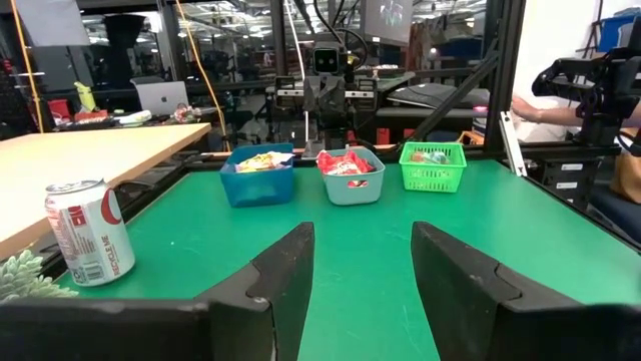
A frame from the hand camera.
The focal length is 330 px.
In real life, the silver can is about 12 cm long.
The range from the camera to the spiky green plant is 21 cm.
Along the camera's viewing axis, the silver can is 35 cm out.
